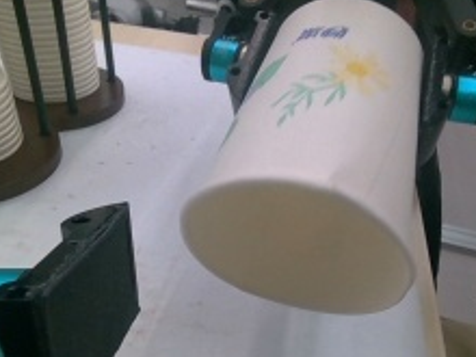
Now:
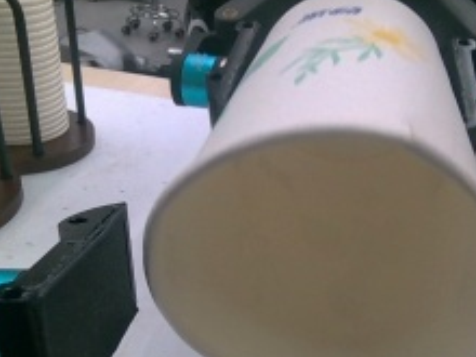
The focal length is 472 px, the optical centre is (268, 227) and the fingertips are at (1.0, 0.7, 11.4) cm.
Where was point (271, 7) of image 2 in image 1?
out of view
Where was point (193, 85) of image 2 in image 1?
[218, 65]
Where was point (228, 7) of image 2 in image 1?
out of view
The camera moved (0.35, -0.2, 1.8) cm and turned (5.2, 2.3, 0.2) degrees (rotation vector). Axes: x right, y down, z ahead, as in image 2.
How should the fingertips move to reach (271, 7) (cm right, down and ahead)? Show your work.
In image 1: out of view, so can't triangulate
Depth by eye ≈ 14.4 cm
Right of the camera = (x - centre x) · depth / focal length = (271 - 268) · 14.4 / 472 = 0.1 cm
Down from the camera = (y - centre y) · depth / focal length = (7 - 227) · 14.4 / 472 = -6.7 cm
From the fingertips = (right, down, depth) - fingertips = (0.1, -6.7, 14.4) - (1.0, 0.7, 11.4) = (-0.9, -7.4, 3.0) cm
If I closed now, would that point be between the fingertips? no
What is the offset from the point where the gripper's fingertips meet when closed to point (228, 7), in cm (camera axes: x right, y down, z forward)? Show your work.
In image 1: out of view, so can't triangulate
Depth by eye ≈ 14.2 cm
Right of the camera = (x - centre x) · depth / focal length = (228 - 268) · 14.2 / 472 = -1.2 cm
Down from the camera = (y - centre y) · depth / focal length = (7 - 227) · 14.2 / 472 = -6.6 cm
From the fingertips = (right, down, depth) - fingertips = (-1.2, -6.6, 14.2) - (1.0, 0.7, 11.4) = (-2.2, -7.3, 2.8) cm
If I closed now, would that point be between the fingertips? no
